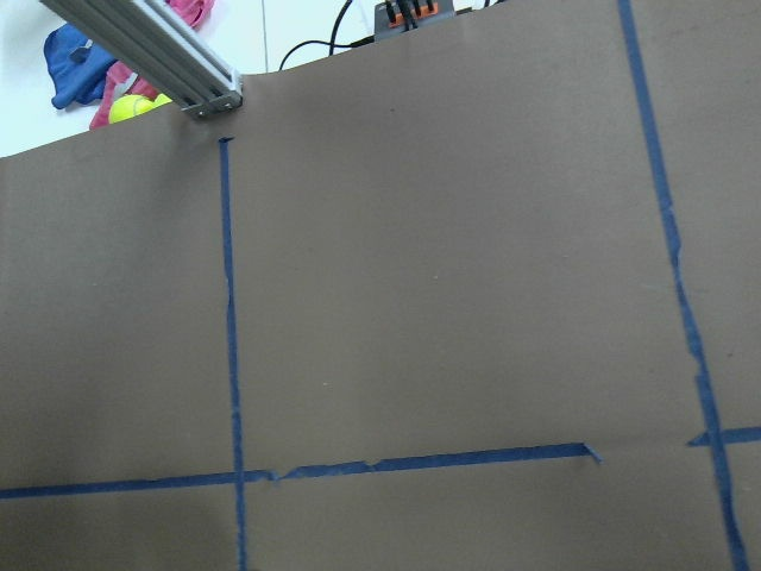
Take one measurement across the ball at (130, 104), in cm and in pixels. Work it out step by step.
Real size ≈ 5.0 cm
Endpoints: (110, 113), (147, 98)
Size in the image = √((147 − 110)² + (113 − 98)²) = 40 px
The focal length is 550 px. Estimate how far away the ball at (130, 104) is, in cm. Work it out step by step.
Distance from the camera = focal length × real size / size in the image = 550 × 5.0 / 40 = 68.8 cm
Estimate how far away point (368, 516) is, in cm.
46.7
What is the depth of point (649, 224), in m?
0.44
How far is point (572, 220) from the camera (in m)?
0.46
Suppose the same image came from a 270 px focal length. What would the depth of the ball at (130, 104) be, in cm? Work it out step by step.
Distance from the camera = focal length × real size / size in the image = 270 × 5.0 / 40 = 33.8 cm
